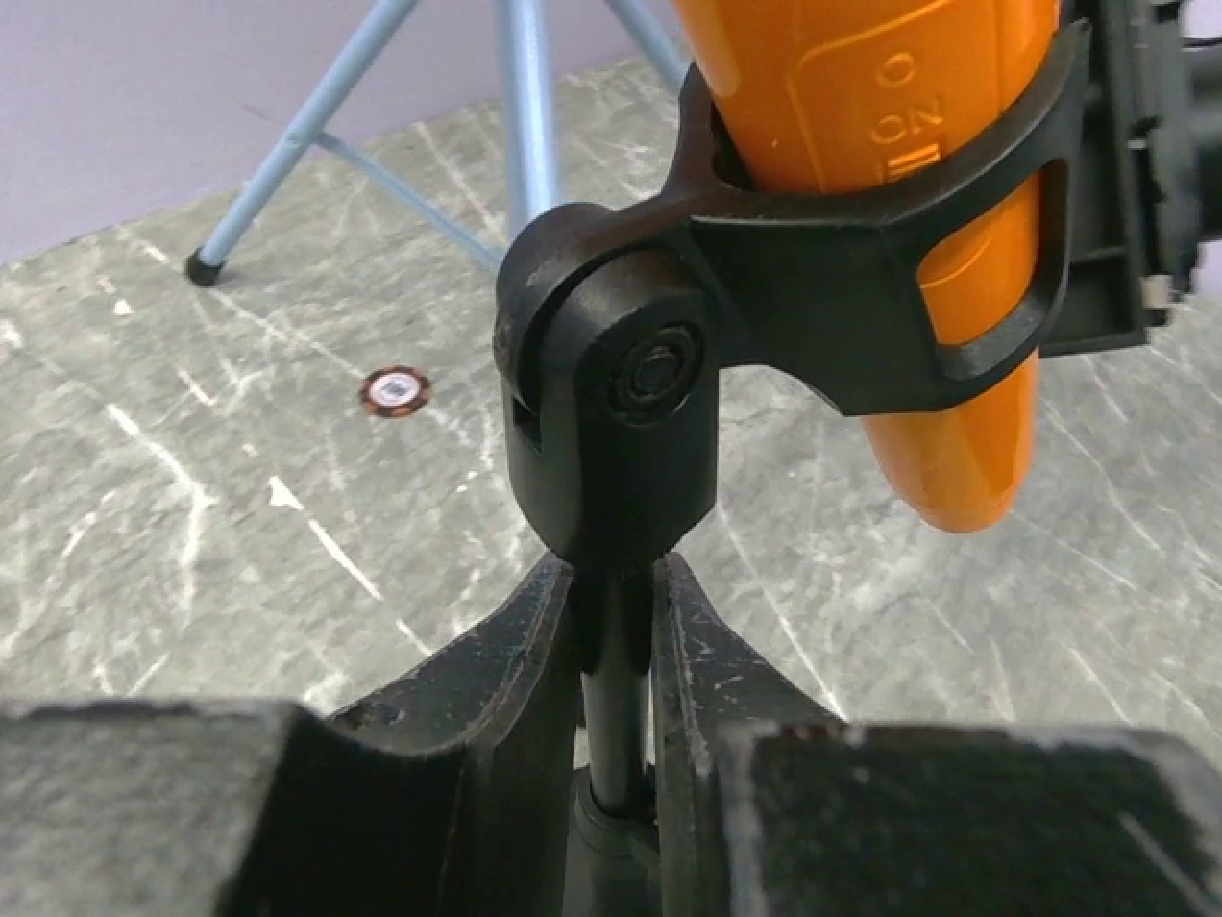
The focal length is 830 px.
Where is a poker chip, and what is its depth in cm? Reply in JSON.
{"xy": [396, 393], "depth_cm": 47.7}
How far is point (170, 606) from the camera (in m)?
0.379
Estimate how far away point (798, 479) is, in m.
0.461
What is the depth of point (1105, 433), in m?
0.507
